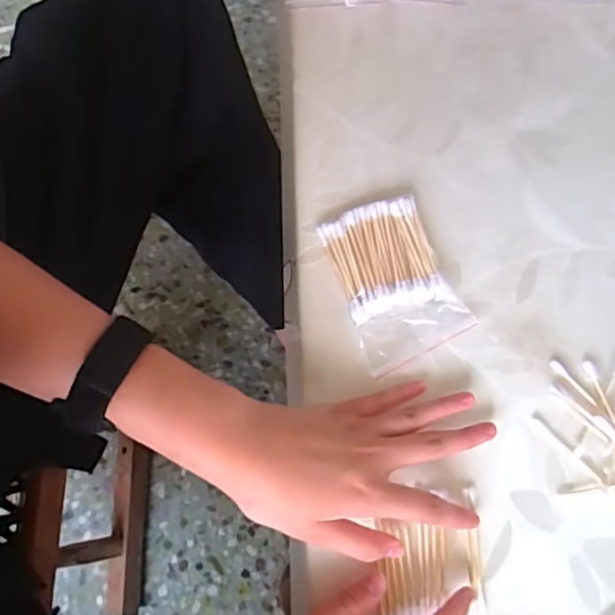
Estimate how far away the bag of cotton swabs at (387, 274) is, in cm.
38.7
